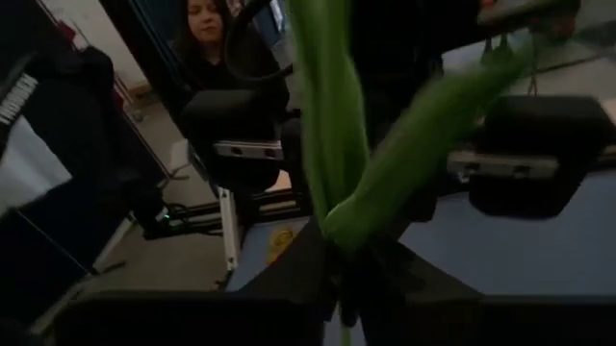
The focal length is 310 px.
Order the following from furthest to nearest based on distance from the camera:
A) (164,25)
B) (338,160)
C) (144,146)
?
(144,146), (164,25), (338,160)

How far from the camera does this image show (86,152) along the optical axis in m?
2.207

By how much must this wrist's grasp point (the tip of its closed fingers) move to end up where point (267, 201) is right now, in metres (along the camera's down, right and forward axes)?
(0.037, -0.100, 0.541)

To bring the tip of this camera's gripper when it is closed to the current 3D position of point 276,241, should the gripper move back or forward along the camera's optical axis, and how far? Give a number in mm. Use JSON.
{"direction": "forward", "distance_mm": 339}

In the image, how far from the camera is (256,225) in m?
0.622

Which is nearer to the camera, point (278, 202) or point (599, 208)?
point (599, 208)

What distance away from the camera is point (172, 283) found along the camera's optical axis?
1.765 metres

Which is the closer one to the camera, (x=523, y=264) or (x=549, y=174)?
(x=549, y=174)

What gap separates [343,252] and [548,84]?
2.595 metres

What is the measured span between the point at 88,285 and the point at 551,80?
3348mm

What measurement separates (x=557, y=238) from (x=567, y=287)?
0.070 metres

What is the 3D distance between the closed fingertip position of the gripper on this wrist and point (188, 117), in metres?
0.103

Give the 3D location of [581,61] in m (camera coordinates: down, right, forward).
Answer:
(-0.771, 1.855, 2.119)

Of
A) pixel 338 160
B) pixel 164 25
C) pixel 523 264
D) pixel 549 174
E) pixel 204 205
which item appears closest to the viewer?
pixel 338 160

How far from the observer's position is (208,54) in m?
1.272

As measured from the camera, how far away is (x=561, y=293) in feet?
1.142

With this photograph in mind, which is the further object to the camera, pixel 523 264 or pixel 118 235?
pixel 118 235

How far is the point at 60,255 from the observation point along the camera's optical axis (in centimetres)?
190.4

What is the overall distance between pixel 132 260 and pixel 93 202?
1.716ft

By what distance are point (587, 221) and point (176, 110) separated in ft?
1.964

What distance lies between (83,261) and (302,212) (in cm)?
210.3

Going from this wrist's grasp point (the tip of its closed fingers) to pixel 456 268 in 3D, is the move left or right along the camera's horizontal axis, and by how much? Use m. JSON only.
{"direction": "right", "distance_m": 0.183}

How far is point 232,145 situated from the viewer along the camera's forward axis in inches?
6.43

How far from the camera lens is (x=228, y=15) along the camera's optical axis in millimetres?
1235

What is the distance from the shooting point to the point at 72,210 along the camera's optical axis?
203.1 centimetres

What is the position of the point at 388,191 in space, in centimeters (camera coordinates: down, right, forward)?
(0.5, 2.1, 8.3)

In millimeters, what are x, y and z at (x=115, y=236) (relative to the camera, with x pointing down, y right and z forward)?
(459, -1431, 2285)
